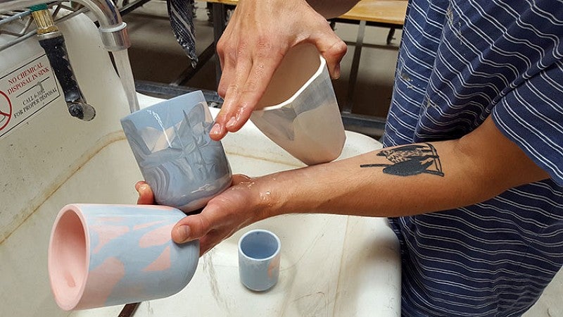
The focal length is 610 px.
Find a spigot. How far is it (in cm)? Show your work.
Location: (60, 62)
Edge pixels: (36, 5), (84, 120)
Size in pixels = sqrt((84 - 36)**2 + (120 - 5)**2) = 125 px
Actual size ~ 11.6 cm
Distance from the camera = focal length * actual size / size in pixels = 610 * 11.6 / 125 = 56.6 cm
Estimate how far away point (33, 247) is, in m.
0.67
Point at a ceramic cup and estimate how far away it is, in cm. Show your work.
Location: (117, 256)
Edge pixels: (48, 260), (198, 250)
Size in pixels = sqrt((198 - 48)**2 + (260 - 250)**2) = 150 px
Actual size ~ 11.4 cm
Distance from the camera = focal length * actual size / size in pixels = 610 * 11.4 / 150 = 46.4 cm
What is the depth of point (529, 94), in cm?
43.2
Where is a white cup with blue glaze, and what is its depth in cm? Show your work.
Location: (179, 151)
Edge pixels: (156, 103), (204, 205)
Size in pixels = sqrt((204 - 156)**2 + (205 - 103)**2) = 113 px
Actual size ~ 8.9 cm
Distance from the camera = focal length * actual size / size in pixels = 610 * 8.9 / 113 = 48.0 cm
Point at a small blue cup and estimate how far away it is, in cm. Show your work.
Location: (259, 259)
Edge pixels: (258, 291), (260, 229)
Size in pixels = sqrt((260 - 258)**2 + (291 - 229)**2) = 62 px
Actual size ~ 7.6 cm
Distance from the camera = focal length * actual size / size in pixels = 610 * 7.6 / 62 = 74.8 cm
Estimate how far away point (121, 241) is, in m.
0.45
